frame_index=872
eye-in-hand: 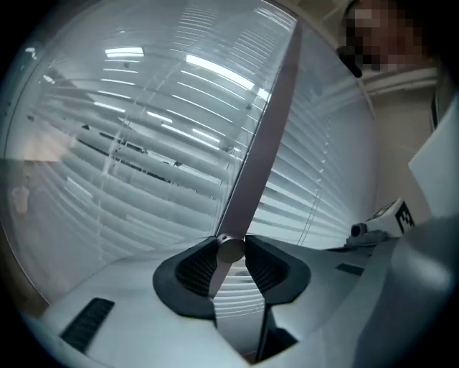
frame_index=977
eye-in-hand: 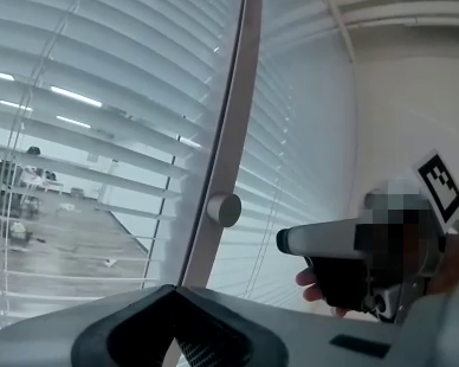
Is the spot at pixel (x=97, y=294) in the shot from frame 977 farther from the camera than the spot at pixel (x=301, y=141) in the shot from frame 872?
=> no
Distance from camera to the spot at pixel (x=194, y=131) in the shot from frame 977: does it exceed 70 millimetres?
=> yes
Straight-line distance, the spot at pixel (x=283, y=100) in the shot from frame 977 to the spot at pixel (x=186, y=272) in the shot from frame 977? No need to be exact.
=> 299 millimetres
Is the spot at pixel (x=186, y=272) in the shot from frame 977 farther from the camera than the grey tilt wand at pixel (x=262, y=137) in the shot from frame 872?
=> yes
